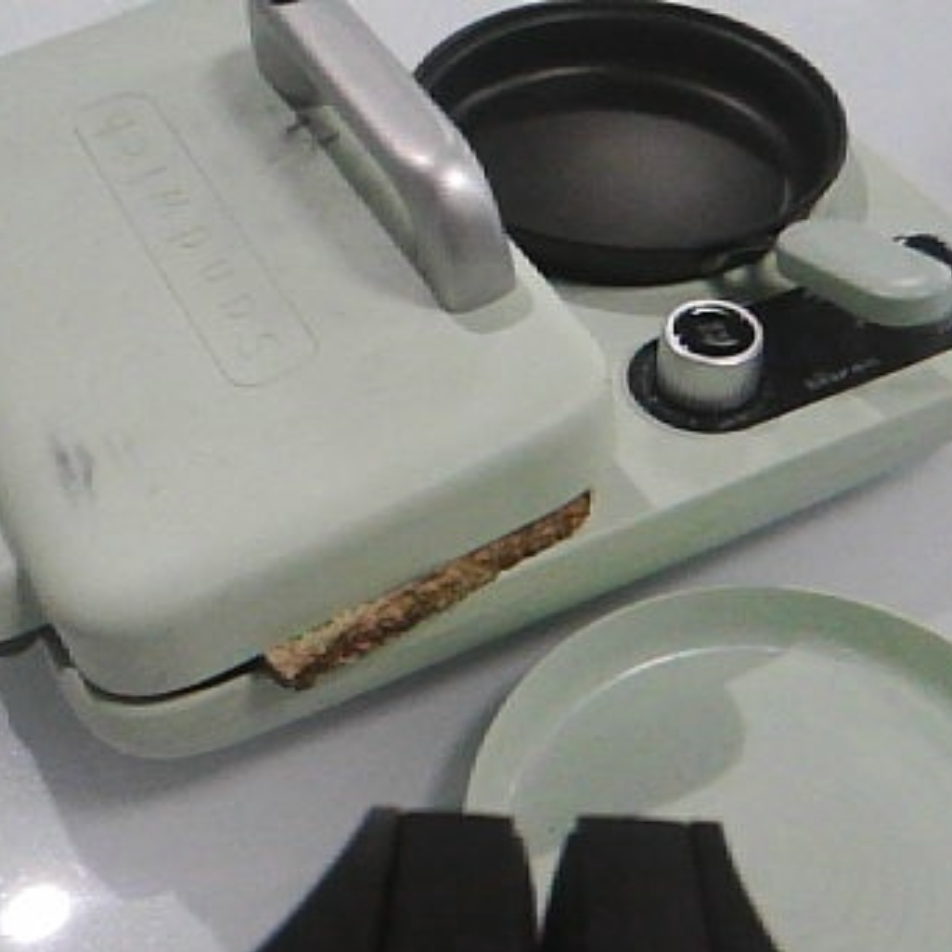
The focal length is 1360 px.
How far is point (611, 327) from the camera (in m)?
0.464
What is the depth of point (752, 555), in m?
0.477
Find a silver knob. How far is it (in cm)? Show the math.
Position in the image: (708, 349)
Edges: (658, 354), (761, 354)
Size in pixels = 761 - 658 = 103 px
True size ≈ 3.2 cm
Depth = focal length * true size / size in pixels = 1360 * 3.2 / 103 = 42.3 cm
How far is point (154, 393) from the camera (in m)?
0.373
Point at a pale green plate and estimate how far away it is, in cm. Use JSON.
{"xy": [919, 836], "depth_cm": 40.5}
